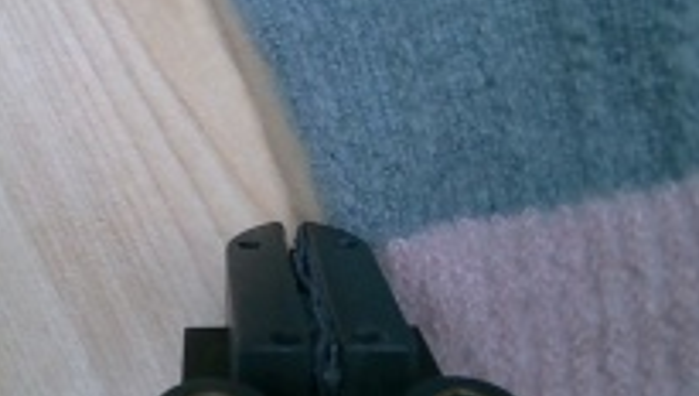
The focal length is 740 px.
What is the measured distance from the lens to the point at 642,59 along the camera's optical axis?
0.116 metres

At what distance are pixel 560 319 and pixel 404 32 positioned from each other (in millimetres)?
48

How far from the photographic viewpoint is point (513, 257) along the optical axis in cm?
11.4

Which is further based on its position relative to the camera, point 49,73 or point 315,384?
point 49,73

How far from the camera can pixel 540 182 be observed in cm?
11.5

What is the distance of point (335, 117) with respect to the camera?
0.115 m

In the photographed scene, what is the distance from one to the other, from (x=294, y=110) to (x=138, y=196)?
0.092ft

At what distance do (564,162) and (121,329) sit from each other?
0.235ft

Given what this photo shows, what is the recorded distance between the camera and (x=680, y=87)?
0.115m

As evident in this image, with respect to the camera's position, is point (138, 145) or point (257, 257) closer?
point (257, 257)

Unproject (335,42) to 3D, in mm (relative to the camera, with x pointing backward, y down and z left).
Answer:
(-117, -24, 2)

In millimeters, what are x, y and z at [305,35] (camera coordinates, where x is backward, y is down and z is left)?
(-117, -25, 7)

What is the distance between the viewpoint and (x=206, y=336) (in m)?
0.087

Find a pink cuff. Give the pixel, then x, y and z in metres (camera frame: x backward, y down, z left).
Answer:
(659, 322), at (-0.112, 0.018, -0.043)

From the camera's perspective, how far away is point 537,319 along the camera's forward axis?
0.367ft

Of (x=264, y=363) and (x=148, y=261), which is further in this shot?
(x=148, y=261)

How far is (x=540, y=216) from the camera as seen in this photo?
0.115 metres
